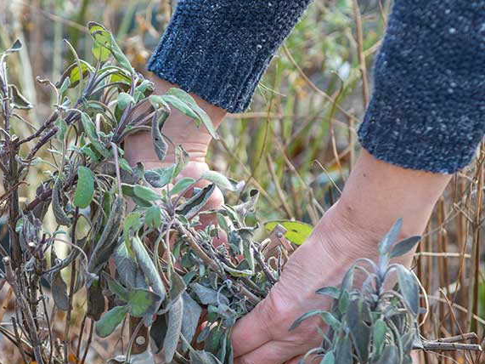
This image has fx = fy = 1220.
The z-distance from the camera to the point at 413,63 is 0.63 m.
From the lens, the sage leaf located at 173,328 is about 0.67 m away.
The z-distance from the camera to the yellow-green leaf located at 292,230 is 0.75 m.
Looking through the camera, the point at 65,183 is about 0.69 m away.
